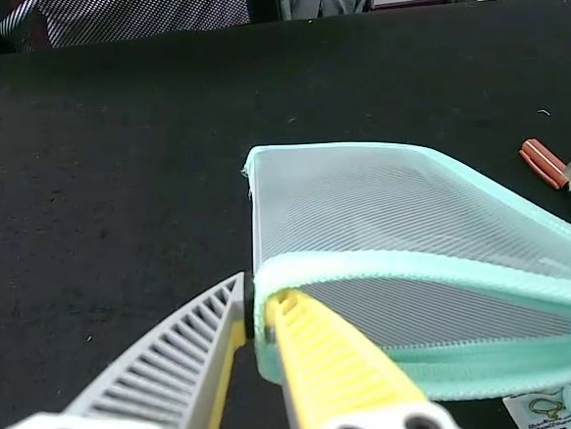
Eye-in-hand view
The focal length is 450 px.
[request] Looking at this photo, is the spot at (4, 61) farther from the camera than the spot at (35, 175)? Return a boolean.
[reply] True
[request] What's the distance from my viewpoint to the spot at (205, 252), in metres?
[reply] The estimated depth of the spot at (205, 252) from the camera is 0.274 metres.
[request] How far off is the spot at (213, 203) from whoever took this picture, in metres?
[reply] Seen from the camera, the spot at (213, 203) lies at a depth of 0.300 metres.
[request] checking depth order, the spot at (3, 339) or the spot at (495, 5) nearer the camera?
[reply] In the comparison between the spot at (3, 339) and the spot at (495, 5), the closer to the camera is the spot at (3, 339).
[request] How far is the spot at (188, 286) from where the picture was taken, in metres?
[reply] From the lens, the spot at (188, 286) is about 0.260 metres away.
